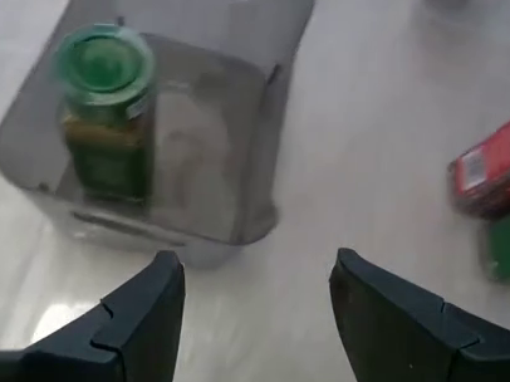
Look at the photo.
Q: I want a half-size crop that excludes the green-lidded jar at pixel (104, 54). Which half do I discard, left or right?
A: left
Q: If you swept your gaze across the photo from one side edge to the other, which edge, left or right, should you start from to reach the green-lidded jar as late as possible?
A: right
